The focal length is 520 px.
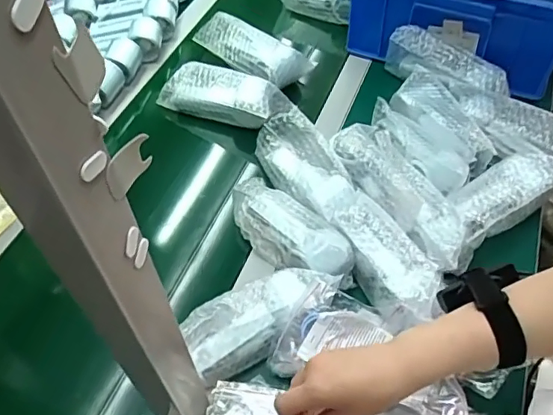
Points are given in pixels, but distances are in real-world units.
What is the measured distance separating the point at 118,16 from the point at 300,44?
36.0 cm

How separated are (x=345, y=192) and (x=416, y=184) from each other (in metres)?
0.088

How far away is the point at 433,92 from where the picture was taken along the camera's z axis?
0.737 metres

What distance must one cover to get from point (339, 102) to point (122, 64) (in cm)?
40.0

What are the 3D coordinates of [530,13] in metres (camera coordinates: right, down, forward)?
(0.348, -0.267, 0.711)

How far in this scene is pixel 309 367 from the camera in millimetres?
433

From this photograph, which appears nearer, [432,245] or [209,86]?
[432,245]

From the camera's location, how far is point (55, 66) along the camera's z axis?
8.01 inches

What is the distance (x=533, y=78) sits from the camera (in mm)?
780

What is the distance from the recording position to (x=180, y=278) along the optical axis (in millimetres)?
646

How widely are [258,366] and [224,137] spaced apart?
40.9 cm

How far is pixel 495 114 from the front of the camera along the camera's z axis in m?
0.712

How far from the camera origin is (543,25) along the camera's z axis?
2.350ft

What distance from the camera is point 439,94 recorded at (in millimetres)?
734

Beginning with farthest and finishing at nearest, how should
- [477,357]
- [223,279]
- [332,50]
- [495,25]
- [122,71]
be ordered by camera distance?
[332,50], [122,71], [495,25], [223,279], [477,357]

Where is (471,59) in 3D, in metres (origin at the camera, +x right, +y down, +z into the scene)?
(0.291, -0.221, 0.772)

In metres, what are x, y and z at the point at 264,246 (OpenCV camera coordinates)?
(-0.015, 0.049, 0.646)

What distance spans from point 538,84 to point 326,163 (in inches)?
14.66

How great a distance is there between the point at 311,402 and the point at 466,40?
60.6 centimetres

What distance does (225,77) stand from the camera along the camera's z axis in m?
0.804

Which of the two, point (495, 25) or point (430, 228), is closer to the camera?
point (430, 228)

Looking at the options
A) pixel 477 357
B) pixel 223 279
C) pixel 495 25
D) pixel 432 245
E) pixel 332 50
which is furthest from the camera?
pixel 332 50

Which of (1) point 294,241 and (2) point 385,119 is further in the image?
(2) point 385,119
